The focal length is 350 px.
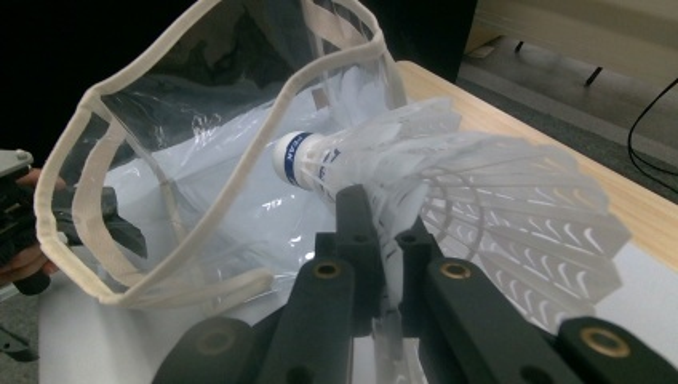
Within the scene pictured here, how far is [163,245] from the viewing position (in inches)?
14.62

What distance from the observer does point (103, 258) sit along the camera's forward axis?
0.240 m

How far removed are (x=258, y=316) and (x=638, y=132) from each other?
1.678 m

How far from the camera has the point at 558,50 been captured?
54.68 inches

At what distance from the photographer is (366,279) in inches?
3.11

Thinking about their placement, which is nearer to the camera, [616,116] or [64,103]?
[64,103]

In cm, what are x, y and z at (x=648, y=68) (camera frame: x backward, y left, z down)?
(-117.8, -105.7, -42.1)

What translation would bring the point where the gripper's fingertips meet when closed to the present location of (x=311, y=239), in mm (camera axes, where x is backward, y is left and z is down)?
(-243, 37, 42)

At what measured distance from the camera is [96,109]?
0.250 meters

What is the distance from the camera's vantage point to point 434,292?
0.220ft

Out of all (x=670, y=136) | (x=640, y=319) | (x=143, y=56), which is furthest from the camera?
(x=670, y=136)

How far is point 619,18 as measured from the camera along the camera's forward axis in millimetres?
1146

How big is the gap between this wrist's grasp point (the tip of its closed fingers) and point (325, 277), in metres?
0.047

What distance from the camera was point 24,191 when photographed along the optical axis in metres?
0.270

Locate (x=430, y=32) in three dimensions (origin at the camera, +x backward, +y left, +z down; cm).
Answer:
(-123.3, -32.9, -56.5)

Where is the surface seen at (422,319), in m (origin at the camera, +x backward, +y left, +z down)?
(-0.077, -0.019, 0.028)

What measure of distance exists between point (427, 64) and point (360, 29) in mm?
1153

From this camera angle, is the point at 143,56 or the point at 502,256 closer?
the point at 502,256

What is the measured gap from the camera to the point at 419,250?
0.253 feet

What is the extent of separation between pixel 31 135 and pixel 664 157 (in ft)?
6.951

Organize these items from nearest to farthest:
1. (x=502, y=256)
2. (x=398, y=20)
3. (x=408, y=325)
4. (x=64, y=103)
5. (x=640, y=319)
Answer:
(x=408, y=325), (x=502, y=256), (x=640, y=319), (x=64, y=103), (x=398, y=20)

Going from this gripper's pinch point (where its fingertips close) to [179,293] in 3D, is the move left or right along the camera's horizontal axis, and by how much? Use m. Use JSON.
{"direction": "left", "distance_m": 0.110}

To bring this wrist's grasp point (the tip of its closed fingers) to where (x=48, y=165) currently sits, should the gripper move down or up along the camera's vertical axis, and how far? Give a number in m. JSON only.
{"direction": "up", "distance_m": 0.024}

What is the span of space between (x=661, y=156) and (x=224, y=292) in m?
1.643

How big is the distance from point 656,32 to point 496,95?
1.970ft

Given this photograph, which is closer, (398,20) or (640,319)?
(640,319)

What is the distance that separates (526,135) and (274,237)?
13.99 inches
